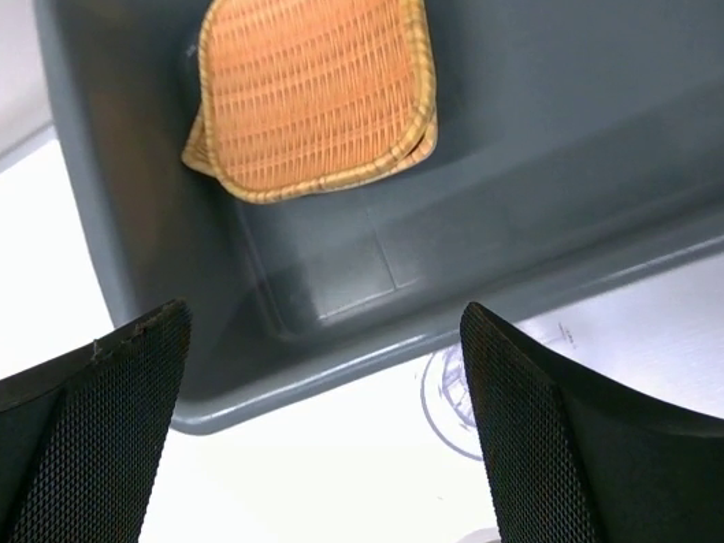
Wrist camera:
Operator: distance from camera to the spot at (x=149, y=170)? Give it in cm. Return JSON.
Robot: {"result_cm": 41}
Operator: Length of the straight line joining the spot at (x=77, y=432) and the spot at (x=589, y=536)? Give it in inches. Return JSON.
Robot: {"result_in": 3}
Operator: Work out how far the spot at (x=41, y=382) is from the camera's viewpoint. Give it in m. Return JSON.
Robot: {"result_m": 0.09}
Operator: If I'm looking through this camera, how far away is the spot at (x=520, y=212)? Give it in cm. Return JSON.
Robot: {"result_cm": 41}
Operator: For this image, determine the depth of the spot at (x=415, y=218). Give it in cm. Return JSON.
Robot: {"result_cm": 43}
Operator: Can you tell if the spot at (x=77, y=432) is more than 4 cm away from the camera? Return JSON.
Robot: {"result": true}
